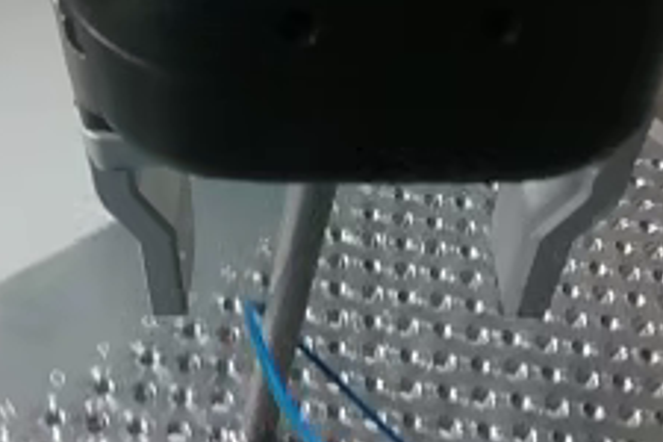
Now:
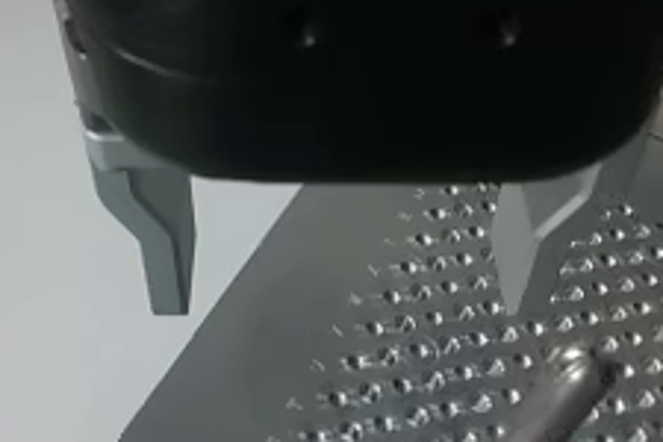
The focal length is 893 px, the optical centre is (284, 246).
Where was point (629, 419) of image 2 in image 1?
[589, 364]
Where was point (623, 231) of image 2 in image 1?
out of view
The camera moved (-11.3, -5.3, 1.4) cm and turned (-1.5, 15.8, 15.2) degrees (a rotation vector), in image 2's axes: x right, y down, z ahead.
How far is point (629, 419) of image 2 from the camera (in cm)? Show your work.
In image 1: (589, 364)
Lens distortion: small
Corrected for the turn = (589, 364) rotated by (1.5, -15.8, -15.2) degrees = (350, 287)
Shift in x = 350 - 629 = -279 px
Pixels from centre = 350 - 284 = 66 px
Depth = (focal length × move right - pixels from centre × move ahead) / shift = (893 × (-11.3) - 66 × 1.4) / (-279) = (-10090.9 - 92.4) / (-279) = -10183.3 / (-279) = 36.5 cm
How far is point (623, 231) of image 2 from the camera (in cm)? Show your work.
In image 1: out of view, so can't triangulate
Depth by eye ≈ 43.8 cm
